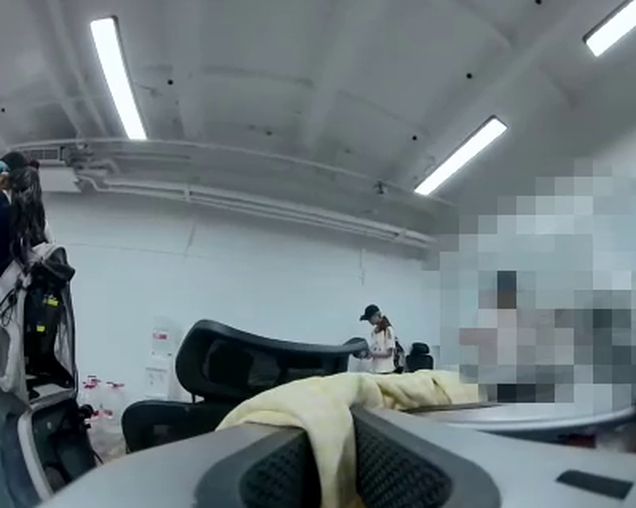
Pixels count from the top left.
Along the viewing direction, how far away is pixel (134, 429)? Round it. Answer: I'd estimate 0.3 metres.
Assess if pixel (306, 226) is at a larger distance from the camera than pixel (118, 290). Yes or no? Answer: Yes.
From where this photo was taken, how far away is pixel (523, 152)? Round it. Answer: Looks like 2.5 metres.
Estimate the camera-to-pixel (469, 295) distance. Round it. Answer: Looks like 3.0 metres.
